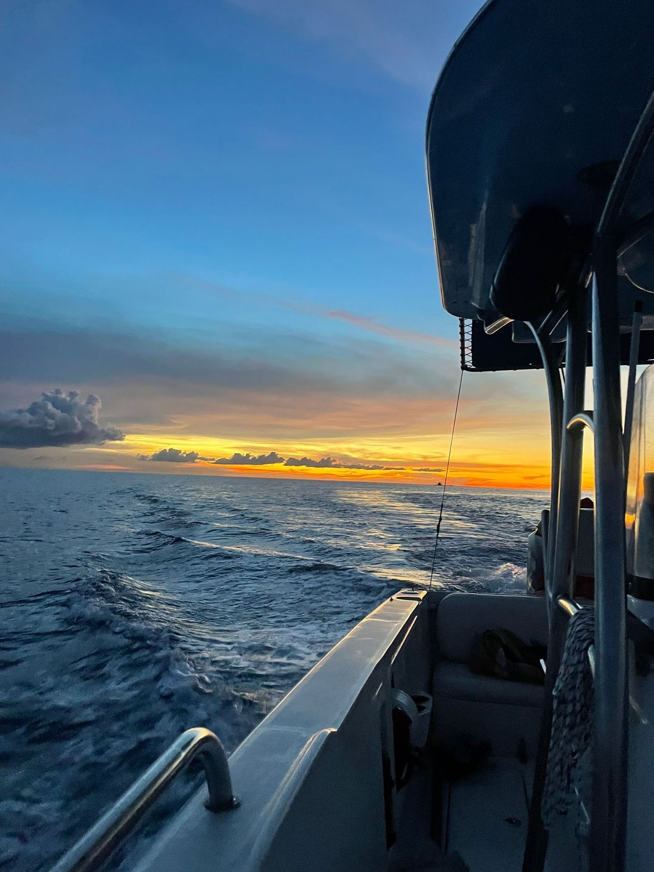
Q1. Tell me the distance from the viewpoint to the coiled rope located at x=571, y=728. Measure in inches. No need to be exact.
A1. 58 in.

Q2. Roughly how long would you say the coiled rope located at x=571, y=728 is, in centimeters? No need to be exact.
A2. 53 cm.

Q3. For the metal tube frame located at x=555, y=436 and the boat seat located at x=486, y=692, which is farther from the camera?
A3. The boat seat.

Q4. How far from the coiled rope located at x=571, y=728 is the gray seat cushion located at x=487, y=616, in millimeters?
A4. 2305 mm.

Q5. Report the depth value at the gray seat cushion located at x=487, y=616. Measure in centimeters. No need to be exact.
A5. 371 cm.

